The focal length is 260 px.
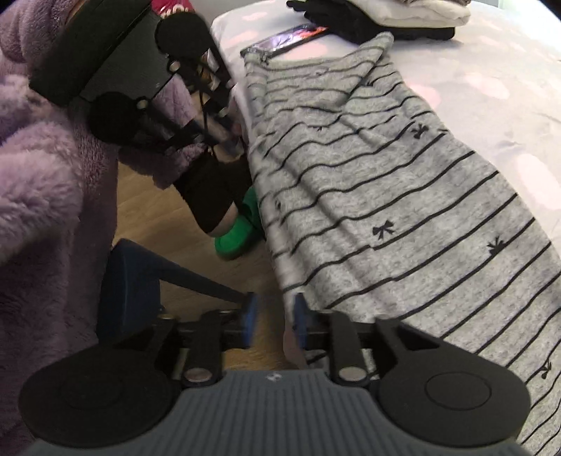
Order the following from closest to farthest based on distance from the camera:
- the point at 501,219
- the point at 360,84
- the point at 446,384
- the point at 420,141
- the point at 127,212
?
1. the point at 446,384
2. the point at 501,219
3. the point at 420,141
4. the point at 360,84
5. the point at 127,212

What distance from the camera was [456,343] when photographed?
130 millimetres

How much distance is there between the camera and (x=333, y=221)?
7.38 inches

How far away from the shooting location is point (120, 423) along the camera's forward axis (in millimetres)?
35

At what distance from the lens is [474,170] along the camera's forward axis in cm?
17.0

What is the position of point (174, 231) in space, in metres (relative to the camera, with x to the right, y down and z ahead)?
(-0.359, -0.016, 0.886)

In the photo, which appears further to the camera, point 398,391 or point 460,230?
point 460,230

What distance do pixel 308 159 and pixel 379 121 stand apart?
0.291 feet

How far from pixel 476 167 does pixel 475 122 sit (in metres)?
0.091

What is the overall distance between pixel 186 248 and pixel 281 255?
27.98 inches

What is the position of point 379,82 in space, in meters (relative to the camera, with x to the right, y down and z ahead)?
(0.120, -0.178, 0.251)

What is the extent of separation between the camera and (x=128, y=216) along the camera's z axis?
99.7 centimetres

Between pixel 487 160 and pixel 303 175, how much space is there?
18.5 cm

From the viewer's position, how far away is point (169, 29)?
0.136 m

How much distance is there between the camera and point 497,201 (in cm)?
15.7

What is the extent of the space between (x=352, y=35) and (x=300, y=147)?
254 millimetres

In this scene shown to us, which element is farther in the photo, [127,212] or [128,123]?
[127,212]

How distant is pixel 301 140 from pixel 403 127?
3.97 inches

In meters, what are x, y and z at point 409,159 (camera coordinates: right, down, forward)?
(0.113, -0.065, 0.196)

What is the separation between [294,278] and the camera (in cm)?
18.3

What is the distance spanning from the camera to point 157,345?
0.218 ft

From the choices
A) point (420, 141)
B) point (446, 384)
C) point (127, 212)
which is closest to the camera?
point (446, 384)

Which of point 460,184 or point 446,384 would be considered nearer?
point 446,384
